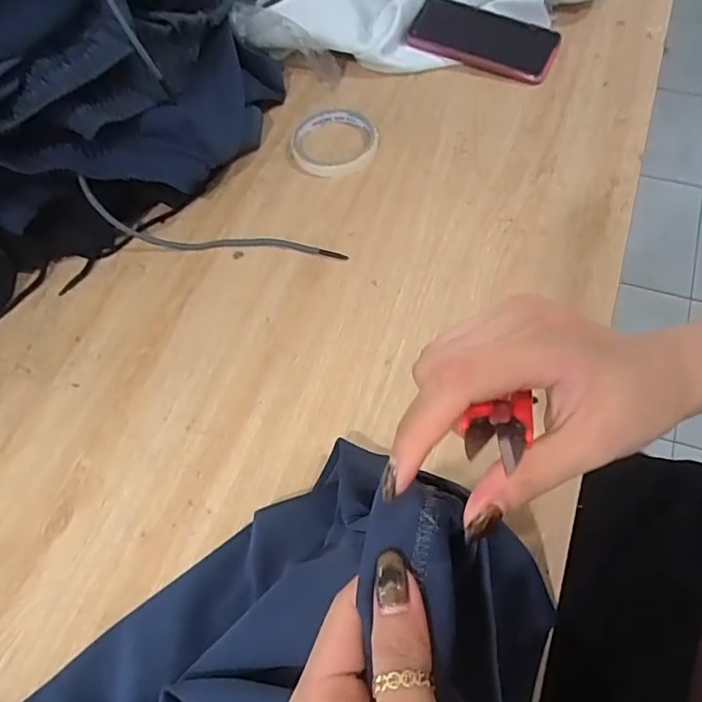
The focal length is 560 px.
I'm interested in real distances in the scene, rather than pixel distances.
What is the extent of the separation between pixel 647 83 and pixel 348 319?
416 millimetres

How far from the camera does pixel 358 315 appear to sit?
1.595ft

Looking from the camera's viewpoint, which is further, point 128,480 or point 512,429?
point 128,480

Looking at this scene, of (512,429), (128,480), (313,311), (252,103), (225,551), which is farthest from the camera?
(252,103)

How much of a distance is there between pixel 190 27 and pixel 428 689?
551 millimetres

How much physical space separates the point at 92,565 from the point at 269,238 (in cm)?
30.6

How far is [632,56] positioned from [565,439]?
597 mm

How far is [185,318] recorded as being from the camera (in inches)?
19.86

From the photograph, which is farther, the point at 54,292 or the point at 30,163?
the point at 54,292

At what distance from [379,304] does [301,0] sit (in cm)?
39.7

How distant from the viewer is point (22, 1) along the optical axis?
0.43 m

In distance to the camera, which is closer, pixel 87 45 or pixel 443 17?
pixel 87 45

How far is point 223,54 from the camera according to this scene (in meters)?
0.57

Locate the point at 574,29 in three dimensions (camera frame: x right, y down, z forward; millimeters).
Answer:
(253, -363, 634)

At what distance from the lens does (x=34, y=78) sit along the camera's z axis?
18.03 inches

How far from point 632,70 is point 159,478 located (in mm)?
622

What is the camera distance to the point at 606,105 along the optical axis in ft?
1.90

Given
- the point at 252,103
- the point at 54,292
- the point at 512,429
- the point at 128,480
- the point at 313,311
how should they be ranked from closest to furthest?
the point at 512,429
the point at 128,480
the point at 313,311
the point at 54,292
the point at 252,103

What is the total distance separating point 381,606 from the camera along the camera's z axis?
0.18 m

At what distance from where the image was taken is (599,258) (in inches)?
19.27

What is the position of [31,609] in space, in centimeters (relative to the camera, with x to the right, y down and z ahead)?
(-22.0, 17.9, 39.4)

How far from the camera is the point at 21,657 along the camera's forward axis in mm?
377

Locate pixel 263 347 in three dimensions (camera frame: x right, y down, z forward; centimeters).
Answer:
(-7.4, -0.3, 47.9)
